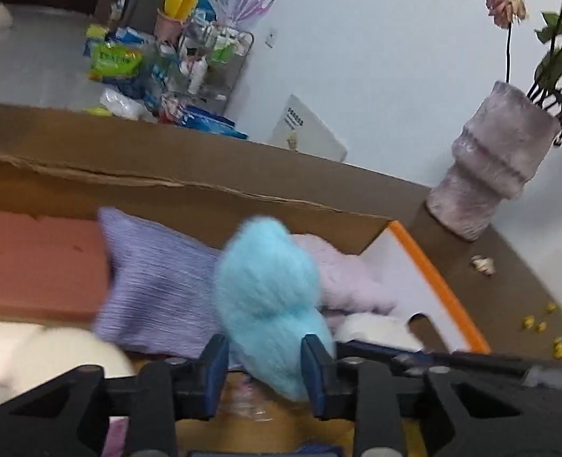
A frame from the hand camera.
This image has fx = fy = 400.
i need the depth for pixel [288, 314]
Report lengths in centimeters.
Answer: 16.6 centimeters
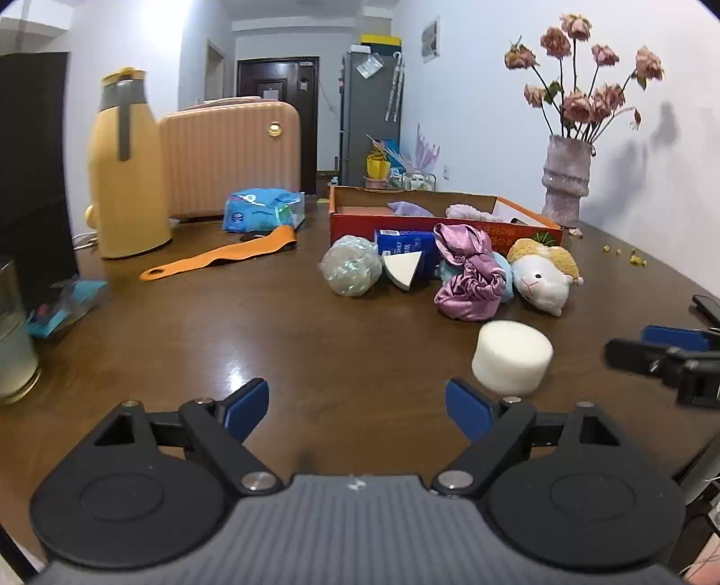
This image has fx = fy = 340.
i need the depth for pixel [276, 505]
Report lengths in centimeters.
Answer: 5.1 centimeters
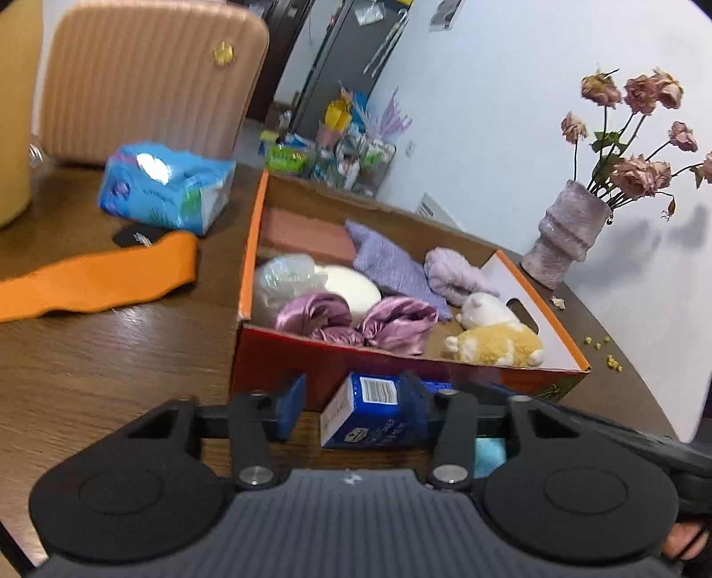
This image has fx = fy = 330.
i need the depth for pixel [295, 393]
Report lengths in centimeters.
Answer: 11.4 centimeters
